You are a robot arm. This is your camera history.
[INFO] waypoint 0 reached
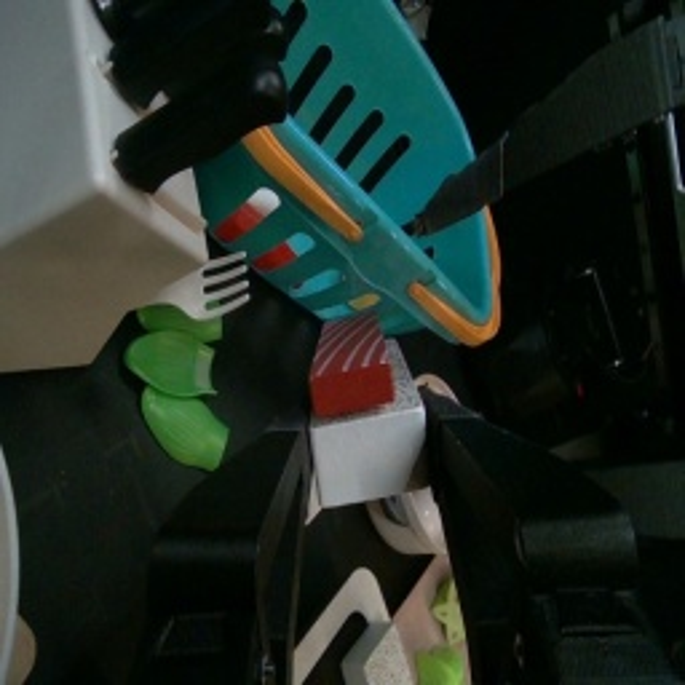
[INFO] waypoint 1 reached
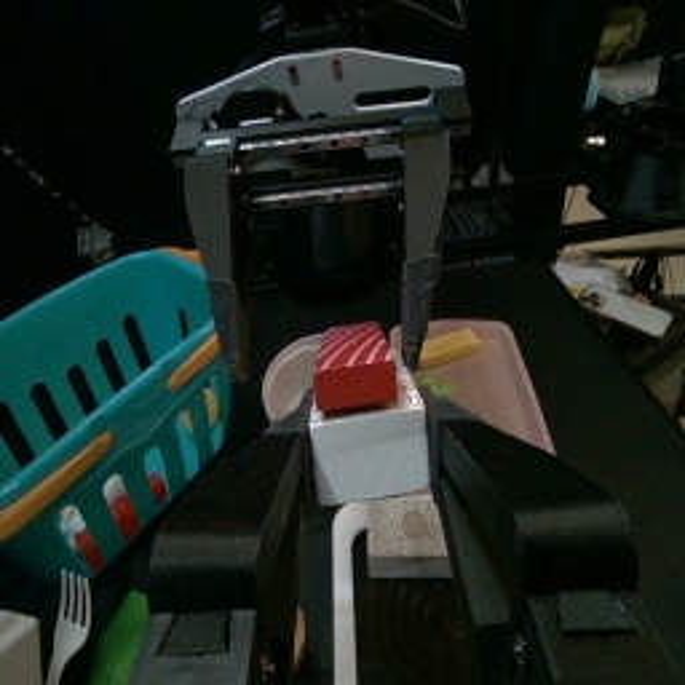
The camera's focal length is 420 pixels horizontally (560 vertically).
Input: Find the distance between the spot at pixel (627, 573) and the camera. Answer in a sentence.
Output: In this image, the depth of the spot at pixel (627, 573) is roughly 0.069 meters.
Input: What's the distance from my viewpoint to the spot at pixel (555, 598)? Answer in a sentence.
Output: The spot at pixel (555, 598) lies at roughly 0.070 meters from the camera.
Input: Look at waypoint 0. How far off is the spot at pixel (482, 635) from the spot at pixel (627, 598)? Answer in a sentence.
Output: The estimated distance from the spot at pixel (482, 635) to the spot at pixel (627, 598) is 0.038 meters.
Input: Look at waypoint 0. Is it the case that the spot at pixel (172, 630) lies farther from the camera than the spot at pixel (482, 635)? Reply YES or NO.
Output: NO
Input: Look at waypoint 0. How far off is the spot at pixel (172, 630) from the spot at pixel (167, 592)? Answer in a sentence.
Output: Going straight from the spot at pixel (167, 592) to the spot at pixel (172, 630) covers 0.005 meters.
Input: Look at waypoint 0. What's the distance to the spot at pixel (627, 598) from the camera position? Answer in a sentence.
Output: Looking through the camera, the spot at pixel (627, 598) is about 0.070 meters away.
